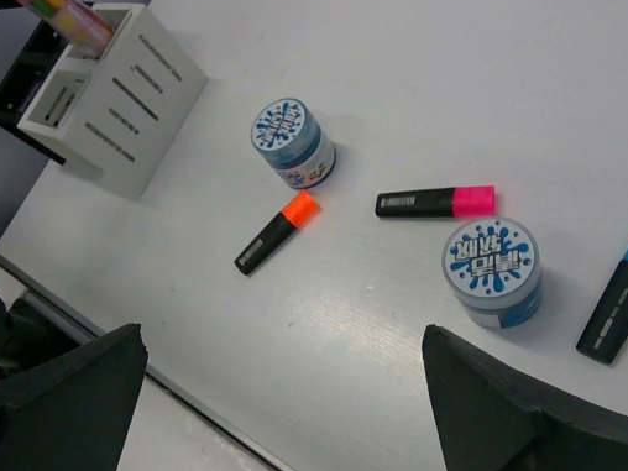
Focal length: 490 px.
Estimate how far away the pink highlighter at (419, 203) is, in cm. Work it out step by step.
Actual size: about 10.4 cm
Edge pixels: (376, 206), (494, 200)
Size in the image = sqrt((494 - 376)^2 + (206 - 200)^2) = 118 px
Depth = focal length * actual size / size in the image = 490 * 10.4 / 118 = 43.2 cm
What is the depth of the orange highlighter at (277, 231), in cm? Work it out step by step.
Actual size: about 10.5 cm
Edge pixels: (239, 270), (312, 197)
Size in the image = sqrt((312 - 239)^2 + (270 - 197)^2) = 103 px
Depth = focal length * actual size / size in the image = 490 * 10.5 / 103 = 50.0 cm
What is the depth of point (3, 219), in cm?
79.5
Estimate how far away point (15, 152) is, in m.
0.778
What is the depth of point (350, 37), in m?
0.568
